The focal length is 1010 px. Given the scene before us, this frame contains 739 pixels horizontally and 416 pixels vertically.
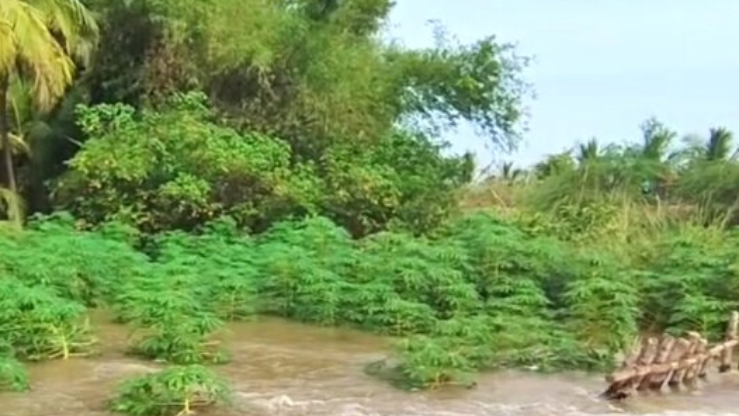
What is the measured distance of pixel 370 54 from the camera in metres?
25.5

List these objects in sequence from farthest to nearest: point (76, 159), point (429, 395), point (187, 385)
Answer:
point (76, 159)
point (429, 395)
point (187, 385)

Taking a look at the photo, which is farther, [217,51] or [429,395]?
[217,51]

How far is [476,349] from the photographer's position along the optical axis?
12013 millimetres

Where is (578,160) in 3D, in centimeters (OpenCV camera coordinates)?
(630, -139, 3323)

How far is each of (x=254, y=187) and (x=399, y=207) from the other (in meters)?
3.10

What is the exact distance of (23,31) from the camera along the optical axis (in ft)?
67.7

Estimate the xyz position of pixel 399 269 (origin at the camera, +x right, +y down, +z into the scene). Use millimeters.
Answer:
(419, 918, 15294)

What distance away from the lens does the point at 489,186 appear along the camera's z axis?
108ft

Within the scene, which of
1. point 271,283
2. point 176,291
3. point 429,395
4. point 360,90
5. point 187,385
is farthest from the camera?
point 360,90

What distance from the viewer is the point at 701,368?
11.6 meters

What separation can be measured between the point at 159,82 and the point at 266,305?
1071cm

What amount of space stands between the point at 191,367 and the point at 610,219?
14.5 meters

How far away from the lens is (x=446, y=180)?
904 inches

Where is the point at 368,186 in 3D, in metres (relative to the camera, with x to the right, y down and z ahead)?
(-0.06, -0.44, 21.20)

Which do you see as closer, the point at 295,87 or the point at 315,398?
the point at 315,398

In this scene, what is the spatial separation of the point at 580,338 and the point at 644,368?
2.76m

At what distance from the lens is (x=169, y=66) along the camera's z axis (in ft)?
79.6

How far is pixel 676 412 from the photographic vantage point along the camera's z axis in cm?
996

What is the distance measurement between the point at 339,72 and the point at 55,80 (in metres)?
6.70

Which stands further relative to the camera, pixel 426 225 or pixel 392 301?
pixel 426 225

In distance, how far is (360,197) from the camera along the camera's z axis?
2130cm

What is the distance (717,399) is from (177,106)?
14380 mm
